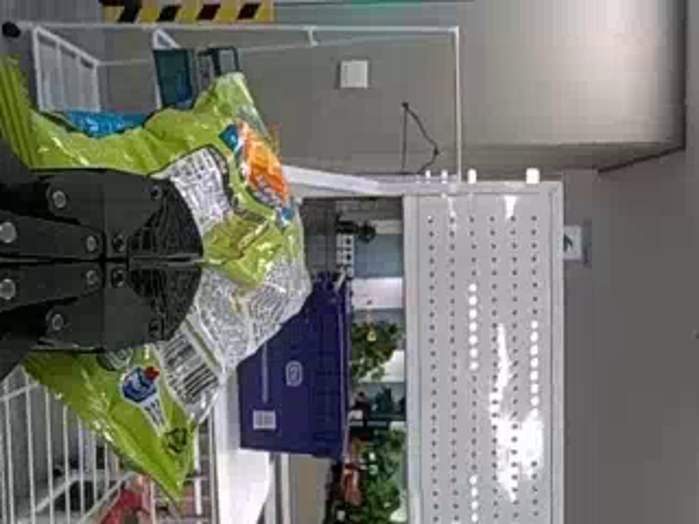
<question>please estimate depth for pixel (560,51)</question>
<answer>Depth: 2155 mm.</answer>
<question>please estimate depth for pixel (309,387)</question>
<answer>Depth: 1441 mm.</answer>
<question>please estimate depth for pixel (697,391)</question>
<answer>Depth: 2092 mm.</answer>
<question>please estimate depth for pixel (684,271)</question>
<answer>Depth: 2171 mm.</answer>
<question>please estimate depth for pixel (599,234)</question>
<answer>Depth: 2978 mm.</answer>
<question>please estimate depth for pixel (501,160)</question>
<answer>Depth: 2621 mm.</answer>
